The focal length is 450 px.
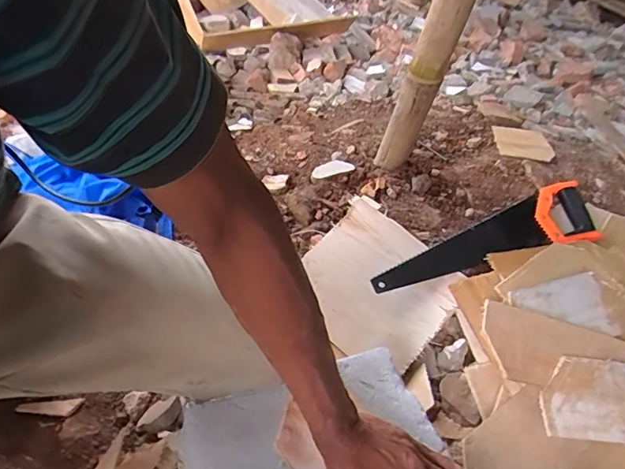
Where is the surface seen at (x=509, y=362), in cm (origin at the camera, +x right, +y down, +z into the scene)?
(24.9, 16.3, 56.9)

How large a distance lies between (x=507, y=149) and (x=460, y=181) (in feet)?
0.699

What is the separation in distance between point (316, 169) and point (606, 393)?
0.597 m

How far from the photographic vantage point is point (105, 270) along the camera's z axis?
1.439 feet

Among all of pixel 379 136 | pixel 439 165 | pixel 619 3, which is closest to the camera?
pixel 439 165

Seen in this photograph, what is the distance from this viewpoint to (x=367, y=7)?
175.1 centimetres

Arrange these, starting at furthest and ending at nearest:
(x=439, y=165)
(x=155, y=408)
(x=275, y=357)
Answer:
(x=439, y=165) > (x=155, y=408) > (x=275, y=357)

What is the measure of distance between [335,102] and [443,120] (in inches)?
11.81

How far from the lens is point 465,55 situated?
146.5cm

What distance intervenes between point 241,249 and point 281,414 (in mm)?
236

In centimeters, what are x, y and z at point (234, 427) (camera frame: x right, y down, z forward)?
(-7.9, 19.8, 46.5)

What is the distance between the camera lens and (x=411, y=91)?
78.0 centimetres

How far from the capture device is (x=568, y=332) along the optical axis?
595 mm

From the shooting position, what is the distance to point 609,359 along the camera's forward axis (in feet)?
1.914

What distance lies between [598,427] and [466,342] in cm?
18.0

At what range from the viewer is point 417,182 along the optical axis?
861mm

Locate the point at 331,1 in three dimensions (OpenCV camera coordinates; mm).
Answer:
(76, -909, 1774)

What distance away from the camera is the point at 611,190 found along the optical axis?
94.0 cm

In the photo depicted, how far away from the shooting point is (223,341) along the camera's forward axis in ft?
1.486

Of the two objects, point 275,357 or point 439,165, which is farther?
point 439,165

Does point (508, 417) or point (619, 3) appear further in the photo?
point (619, 3)

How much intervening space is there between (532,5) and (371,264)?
1.613m

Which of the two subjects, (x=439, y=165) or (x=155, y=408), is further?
(x=439, y=165)
